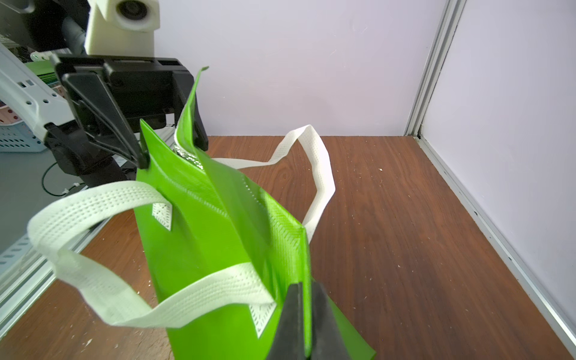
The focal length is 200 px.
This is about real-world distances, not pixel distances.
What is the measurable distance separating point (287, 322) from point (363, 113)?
0.660 m

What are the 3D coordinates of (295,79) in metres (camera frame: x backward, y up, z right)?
(-0.596, 0.280, 0.004)

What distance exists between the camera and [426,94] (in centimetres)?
59.1

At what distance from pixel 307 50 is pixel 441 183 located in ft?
1.504

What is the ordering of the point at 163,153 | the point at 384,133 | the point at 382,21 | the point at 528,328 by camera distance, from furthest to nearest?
the point at 384,133 > the point at 382,21 > the point at 528,328 > the point at 163,153

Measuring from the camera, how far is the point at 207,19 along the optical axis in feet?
1.722

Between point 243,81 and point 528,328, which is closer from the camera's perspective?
point 528,328

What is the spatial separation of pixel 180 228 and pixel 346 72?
1.922 feet

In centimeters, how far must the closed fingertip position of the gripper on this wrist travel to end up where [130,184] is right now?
12.1

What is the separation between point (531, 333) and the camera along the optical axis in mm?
248

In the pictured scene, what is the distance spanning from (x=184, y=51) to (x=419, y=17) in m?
0.623

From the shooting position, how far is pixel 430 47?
0.523m

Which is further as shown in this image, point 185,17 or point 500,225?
point 185,17

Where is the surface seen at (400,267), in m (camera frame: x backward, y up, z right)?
(-0.316, -0.127, 0.166)

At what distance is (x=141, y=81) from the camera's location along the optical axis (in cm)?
17.8

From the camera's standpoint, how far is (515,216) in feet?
1.132

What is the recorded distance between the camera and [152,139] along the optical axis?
14.4cm

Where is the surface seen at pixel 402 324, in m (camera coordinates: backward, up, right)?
(-0.260, -0.174, 0.139)

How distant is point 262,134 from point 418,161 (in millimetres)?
480

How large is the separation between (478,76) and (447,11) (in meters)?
0.184

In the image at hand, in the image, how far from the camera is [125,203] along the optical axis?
4.75 inches

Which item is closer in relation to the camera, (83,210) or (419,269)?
(83,210)

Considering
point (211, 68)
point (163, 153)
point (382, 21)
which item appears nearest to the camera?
point (163, 153)

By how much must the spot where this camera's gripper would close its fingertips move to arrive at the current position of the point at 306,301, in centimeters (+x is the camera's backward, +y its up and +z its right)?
(2.8, 1.3, 0.3)

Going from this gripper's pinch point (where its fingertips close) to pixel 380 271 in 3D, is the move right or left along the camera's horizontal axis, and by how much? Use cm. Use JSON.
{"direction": "right", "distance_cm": 13.2}

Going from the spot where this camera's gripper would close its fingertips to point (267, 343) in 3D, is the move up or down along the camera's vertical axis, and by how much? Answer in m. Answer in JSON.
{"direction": "down", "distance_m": 0.031}

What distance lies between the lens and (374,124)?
65.6 centimetres
